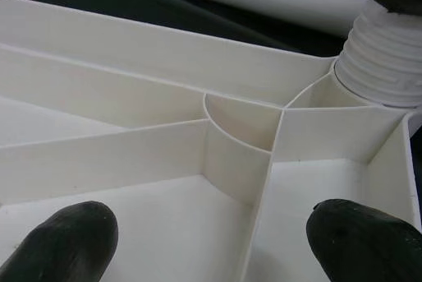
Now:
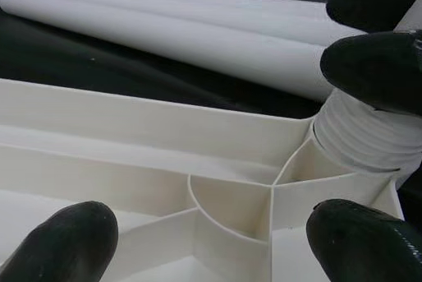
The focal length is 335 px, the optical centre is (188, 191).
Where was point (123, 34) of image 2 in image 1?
out of view
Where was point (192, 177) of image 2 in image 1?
[208, 95]
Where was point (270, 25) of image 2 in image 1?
out of view
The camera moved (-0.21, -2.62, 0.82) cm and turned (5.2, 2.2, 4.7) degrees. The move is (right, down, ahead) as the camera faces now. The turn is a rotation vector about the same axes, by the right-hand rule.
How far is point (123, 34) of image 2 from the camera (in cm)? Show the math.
In image 1: out of view, so can't triangulate
Estimated depth ≈ 30.2 cm
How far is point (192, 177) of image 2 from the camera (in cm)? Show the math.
In image 1: (208, 95)
Lens distortion: small
Without the rotation = (208, 95) rotated by (-5.2, -2.2, -4.7) degrees = (188, 126)
Parallax in y = 126 - 177 = -51 px
Pixels from centre = 126 - 191 = -65 px
Depth = (focal length · move down - pixels from centre · move ahead) / parallax = (335 · (-2.62) - (-65) · 0.82) / (-51) = (-877.7 - (-53.3)) / (-51) = -824.4 / (-51) = 16.2 cm
